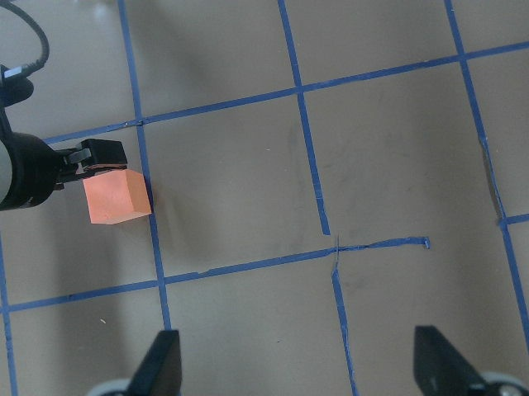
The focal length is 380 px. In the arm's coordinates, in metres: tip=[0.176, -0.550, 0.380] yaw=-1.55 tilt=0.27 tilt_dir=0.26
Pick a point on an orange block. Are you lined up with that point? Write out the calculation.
Orange block: pixel (116, 193)
Where the gripper would land: (296, 282)
Gap right in the picture ≈ -0.227 m
Gap up in the picture ≈ 0.121 m
Picture right, in the arm's axes = (cos(yaw), sin(yaw)) = (cos(-1.55), sin(-1.55)) = (0.021, -1.000)
Picture up, in the arm's axes = (-sin(yaw), cos(yaw)) = (1.000, 0.021)
Move = gap right × picture right + gap up × picture up = -0.227 × (0.021, -1.000) + 0.121 × (1.000, 0.021) = (0.116, 0.230) m
Target = tip + move = (0.176, -0.550) + (0.116, 0.230) = (0.292, -0.320) m
Distance to move = √(0.116² + 0.230²) = 0.258 m
Lined up (within 0.02 m)? 0.258 ≥ 0.02, so no
